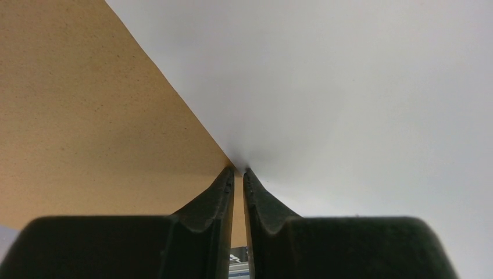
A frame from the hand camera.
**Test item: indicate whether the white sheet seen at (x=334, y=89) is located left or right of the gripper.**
right

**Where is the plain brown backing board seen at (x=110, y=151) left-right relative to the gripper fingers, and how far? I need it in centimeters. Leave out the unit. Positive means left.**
6.9

